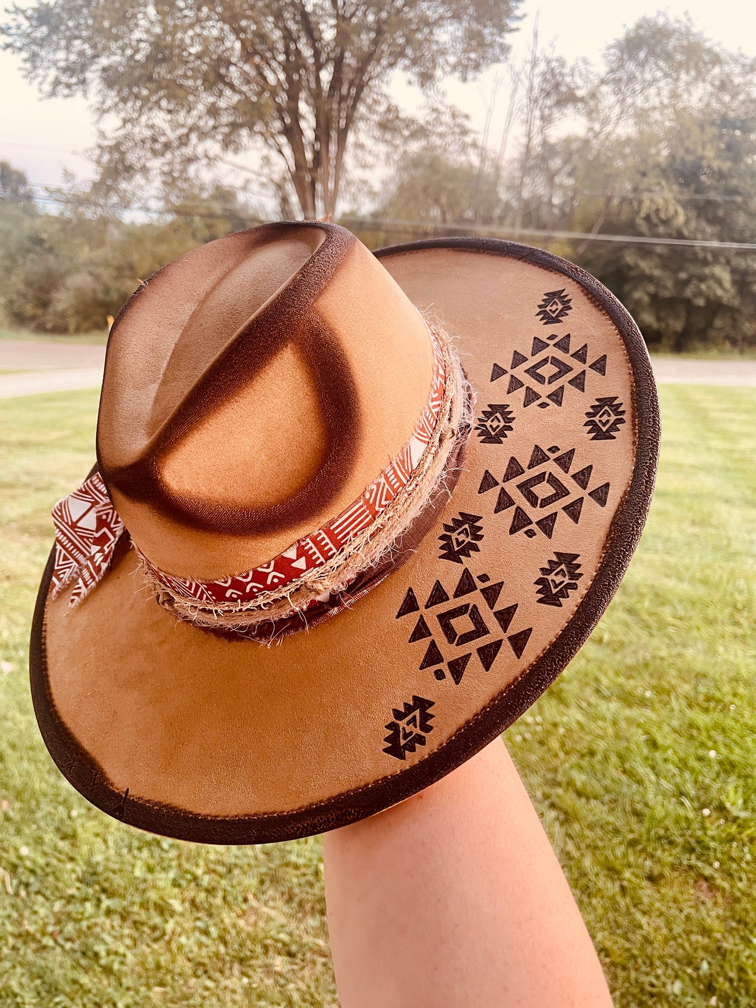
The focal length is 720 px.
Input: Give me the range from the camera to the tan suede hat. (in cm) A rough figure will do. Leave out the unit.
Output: 35
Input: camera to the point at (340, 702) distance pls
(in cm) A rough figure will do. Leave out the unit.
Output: 36
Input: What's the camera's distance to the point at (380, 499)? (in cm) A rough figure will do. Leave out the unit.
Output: 36
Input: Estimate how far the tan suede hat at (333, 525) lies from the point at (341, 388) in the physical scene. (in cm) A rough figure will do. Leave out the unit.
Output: 7
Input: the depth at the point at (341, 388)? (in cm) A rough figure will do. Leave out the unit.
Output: 34
